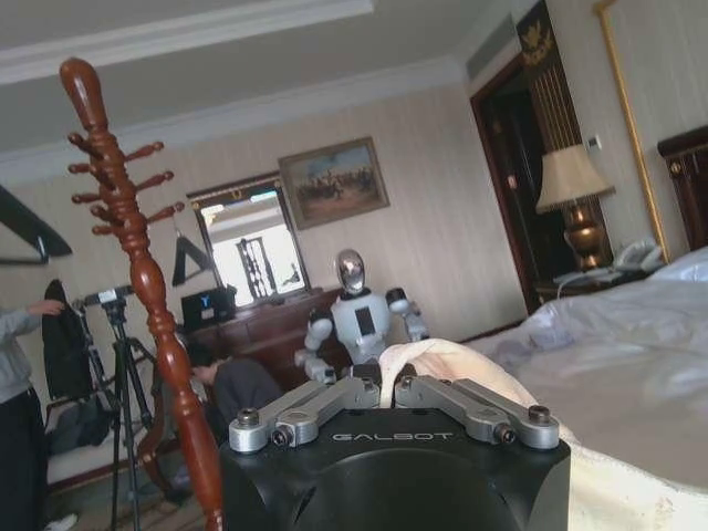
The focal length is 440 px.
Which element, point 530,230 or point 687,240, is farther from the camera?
point 530,230

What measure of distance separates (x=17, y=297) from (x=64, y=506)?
1.53m

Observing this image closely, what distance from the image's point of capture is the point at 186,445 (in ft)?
3.81

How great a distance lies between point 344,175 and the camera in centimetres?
364.6

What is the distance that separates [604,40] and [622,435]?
2336mm

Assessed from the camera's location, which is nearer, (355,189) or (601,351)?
(601,351)

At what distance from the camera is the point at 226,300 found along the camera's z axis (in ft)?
10.14

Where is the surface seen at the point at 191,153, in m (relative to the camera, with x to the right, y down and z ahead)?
(-1.309, -0.939, 3.445)

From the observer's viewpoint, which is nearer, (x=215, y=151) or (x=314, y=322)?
(x=314, y=322)

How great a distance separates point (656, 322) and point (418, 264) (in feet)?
8.39

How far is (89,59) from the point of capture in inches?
94.03

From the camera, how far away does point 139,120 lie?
3243 millimetres

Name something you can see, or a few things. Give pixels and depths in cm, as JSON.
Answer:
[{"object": "coat stand", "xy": [145, 288], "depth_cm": 116.0}]

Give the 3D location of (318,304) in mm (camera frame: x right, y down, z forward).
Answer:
(-277, 239, 3122)

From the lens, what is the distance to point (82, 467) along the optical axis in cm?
259.6

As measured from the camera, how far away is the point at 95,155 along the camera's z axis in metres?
1.11

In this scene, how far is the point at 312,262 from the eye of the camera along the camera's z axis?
361.2cm

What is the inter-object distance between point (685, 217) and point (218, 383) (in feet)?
8.15
